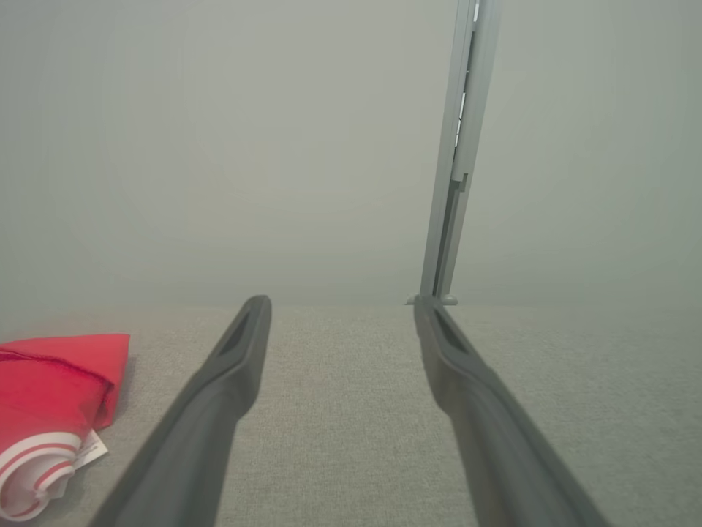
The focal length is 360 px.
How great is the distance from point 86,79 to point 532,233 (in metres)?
0.87

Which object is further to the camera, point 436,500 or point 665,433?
point 665,433

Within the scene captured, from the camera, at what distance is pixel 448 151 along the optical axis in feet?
2.21

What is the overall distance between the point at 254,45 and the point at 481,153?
0.45 meters

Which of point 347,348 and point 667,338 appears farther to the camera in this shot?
point 667,338

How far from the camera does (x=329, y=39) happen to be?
1.920ft

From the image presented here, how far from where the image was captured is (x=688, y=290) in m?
0.81

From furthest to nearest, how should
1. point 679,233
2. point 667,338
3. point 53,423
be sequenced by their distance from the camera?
1. point 679,233
2. point 667,338
3. point 53,423

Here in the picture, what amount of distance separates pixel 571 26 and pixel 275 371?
0.73 m

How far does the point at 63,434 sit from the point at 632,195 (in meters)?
0.93

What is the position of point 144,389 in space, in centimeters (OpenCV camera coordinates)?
(-17.2, 10.5, 29.9)

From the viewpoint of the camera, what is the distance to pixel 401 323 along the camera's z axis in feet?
1.39

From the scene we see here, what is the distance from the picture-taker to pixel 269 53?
58.6cm

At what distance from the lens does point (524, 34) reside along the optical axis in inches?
23.97

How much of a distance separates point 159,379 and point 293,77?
1.677ft

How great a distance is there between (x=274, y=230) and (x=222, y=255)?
0.12m

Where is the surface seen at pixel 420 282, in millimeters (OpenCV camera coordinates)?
(145, 40, 766)

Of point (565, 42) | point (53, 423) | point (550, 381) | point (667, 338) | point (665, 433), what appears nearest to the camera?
point (53, 423)

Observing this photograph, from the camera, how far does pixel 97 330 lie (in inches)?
15.38

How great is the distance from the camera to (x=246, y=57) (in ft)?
1.92

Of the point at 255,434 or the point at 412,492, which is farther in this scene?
the point at 255,434

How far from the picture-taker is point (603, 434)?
26.9 centimetres

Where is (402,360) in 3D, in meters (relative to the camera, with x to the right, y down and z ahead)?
(0.049, 0.093, 0.348)
